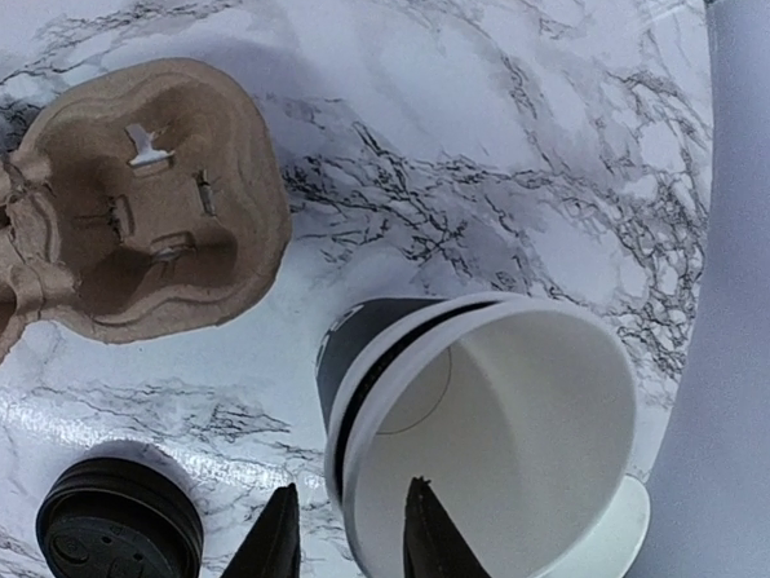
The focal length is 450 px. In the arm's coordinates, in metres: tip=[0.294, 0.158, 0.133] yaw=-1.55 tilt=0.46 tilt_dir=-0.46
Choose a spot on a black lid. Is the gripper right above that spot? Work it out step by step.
Black lid: at (118, 529)
Spot straight below the gripper: (293, 375)
Offset right in the picture ~ -0.087 m
Offset up in the picture ~ -0.062 m
Picture right, in the arm's axes = (cos(yaw), sin(yaw)) = (cos(-1.55), sin(-1.55)) = (0.021, -1.000)
Picture up, in the arm's axes = (-sin(yaw), cos(yaw)) = (1.000, 0.021)
Move = offset right * picture right + offset up * picture up = -0.087 * (0.021, -1.000) + (-0.062) * (1.000, 0.021) = (-0.064, 0.086) m
Target = tip + move = (0.294, 0.158) + (-0.064, 0.086) = (0.230, 0.244) m
Distance to move = sqrt((-0.064)**2 + 0.086**2) = 0.107 m
Lined up (within 0.02 m)? 0.107 >= 0.02, so no
